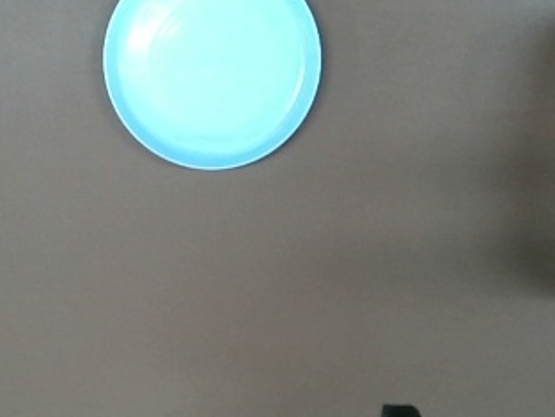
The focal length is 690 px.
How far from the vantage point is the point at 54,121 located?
23.59 inches

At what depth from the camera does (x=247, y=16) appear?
0.580m

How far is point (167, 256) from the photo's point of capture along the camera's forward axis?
62.7 cm

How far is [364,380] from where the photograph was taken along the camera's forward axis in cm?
65.6

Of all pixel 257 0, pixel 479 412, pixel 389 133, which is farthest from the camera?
pixel 479 412

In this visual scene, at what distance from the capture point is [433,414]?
66.6 cm

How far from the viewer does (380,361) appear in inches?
25.73

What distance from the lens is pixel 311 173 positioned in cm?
61.7

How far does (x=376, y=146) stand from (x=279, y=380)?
0.236 metres

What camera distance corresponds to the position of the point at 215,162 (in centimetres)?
59.9

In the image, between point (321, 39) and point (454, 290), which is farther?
point (454, 290)

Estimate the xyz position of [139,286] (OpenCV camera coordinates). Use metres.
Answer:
(-0.129, 0.072, 0.631)

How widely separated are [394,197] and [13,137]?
1.137 feet

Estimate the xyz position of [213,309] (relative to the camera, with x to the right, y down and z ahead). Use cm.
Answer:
(-6.0, 9.3, 63.8)

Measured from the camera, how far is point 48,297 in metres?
0.629

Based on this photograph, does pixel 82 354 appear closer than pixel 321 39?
No

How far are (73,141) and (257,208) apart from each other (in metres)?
0.176

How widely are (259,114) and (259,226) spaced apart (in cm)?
10.1

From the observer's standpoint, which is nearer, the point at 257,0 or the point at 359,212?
the point at 257,0

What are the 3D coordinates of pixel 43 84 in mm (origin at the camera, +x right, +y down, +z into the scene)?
(-208, -110, 592)

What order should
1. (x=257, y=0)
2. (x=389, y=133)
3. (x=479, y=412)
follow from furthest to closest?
(x=479, y=412) → (x=389, y=133) → (x=257, y=0)

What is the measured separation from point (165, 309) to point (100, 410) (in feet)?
0.396

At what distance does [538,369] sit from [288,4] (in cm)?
40.4
